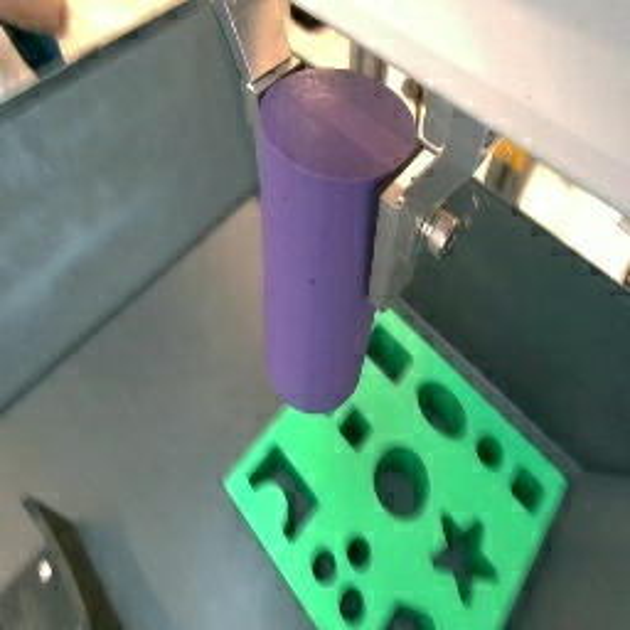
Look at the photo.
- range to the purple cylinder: 0.116 m
